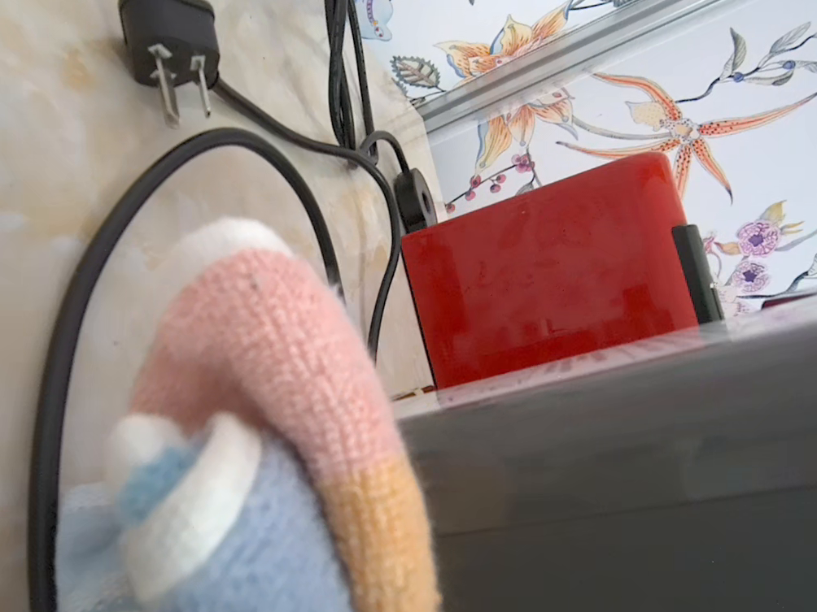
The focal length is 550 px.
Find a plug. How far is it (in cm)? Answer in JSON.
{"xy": [169, 22], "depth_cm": 17.7}
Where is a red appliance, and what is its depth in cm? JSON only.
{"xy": [571, 269], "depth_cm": 39.9}
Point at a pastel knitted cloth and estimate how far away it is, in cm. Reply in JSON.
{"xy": [256, 350], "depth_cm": 6.5}
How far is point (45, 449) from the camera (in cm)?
12.6
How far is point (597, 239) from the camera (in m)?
0.39
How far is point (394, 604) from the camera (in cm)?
6.3
